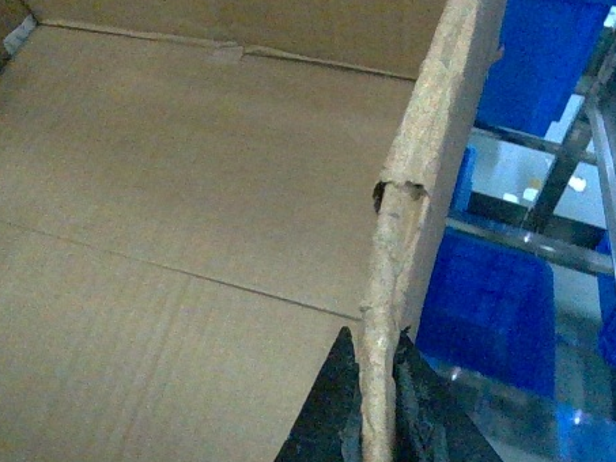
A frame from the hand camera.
Check whether point (278,341) lies at a greater depth than point (603,87).
=> no
Check whether point (301,458) lies at a greater depth than point (548,108).
=> no
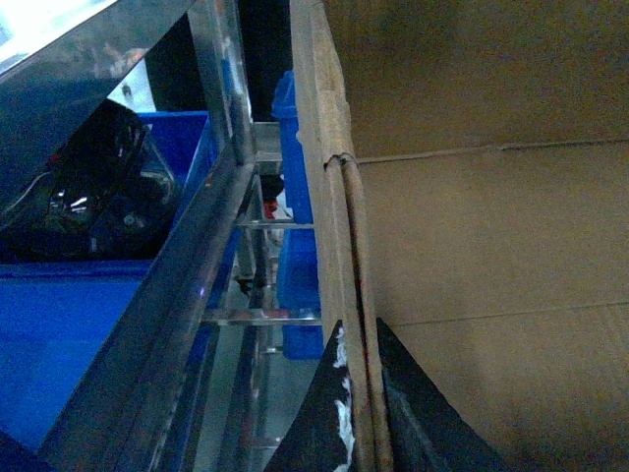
Check whether point (179,403) lies at a greater depth than point (169,236).
=> no
Check whether point (246,108) lies at a greater depth than point (154,363).
=> yes
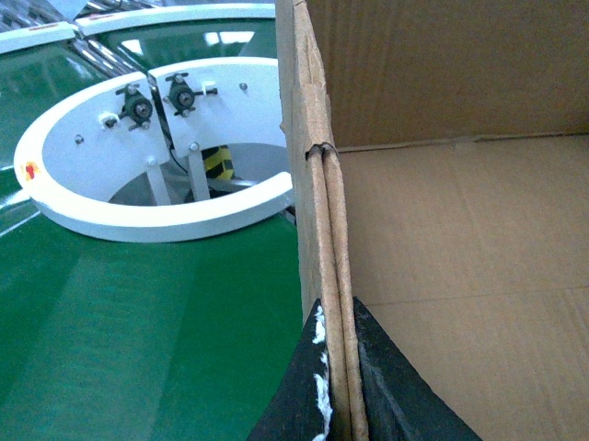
Check whether point (520,159) lies at a greater depth than point (375,408).
=> yes
Check whether point (531,309) lies at a greater depth than point (115,116).
=> no
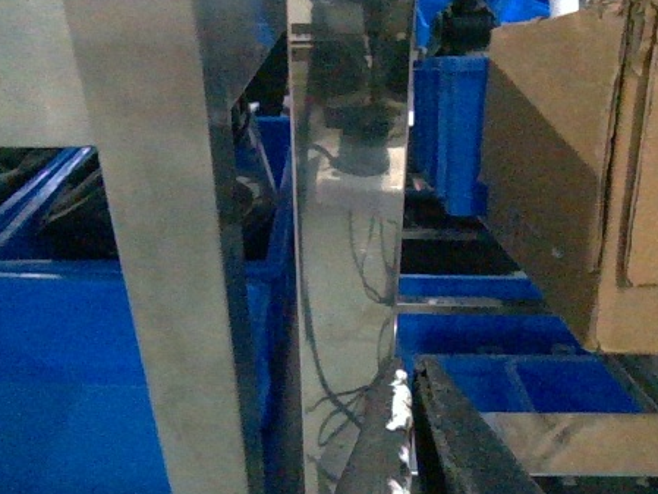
Check whether point (629,342) lies at a greater depth than point (390,471).
=> yes
Check whether point (566,296) lies at a greater depth than point (270,273).
=> no
